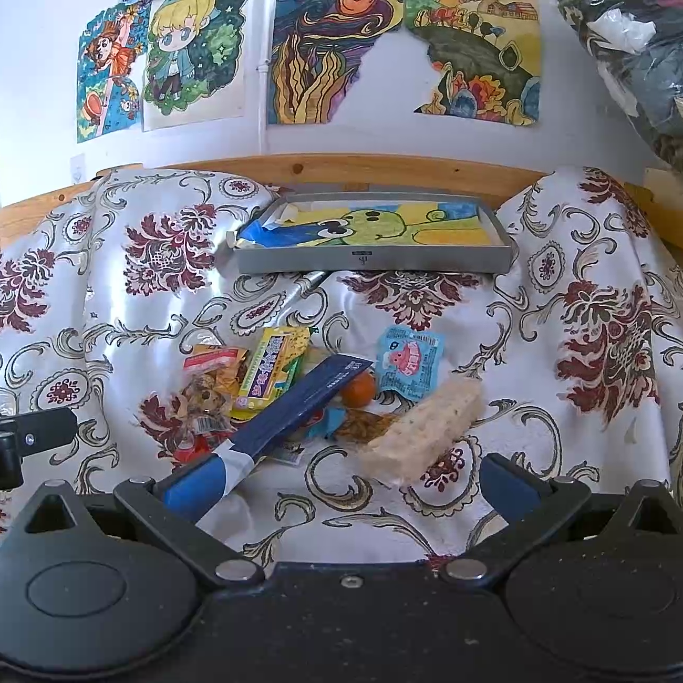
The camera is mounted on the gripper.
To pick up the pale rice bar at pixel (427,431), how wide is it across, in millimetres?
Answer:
41 mm wide.
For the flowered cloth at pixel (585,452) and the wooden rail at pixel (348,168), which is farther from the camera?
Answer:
It would be the wooden rail.
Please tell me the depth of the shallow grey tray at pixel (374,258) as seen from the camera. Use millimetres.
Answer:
Estimated at 460 mm.
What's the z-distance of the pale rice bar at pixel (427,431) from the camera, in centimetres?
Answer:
About 26.1 cm from the camera.
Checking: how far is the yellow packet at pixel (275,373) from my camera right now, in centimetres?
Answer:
Estimated at 35.6 cm.
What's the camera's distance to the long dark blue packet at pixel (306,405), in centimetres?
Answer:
Its depth is about 29.9 cm.
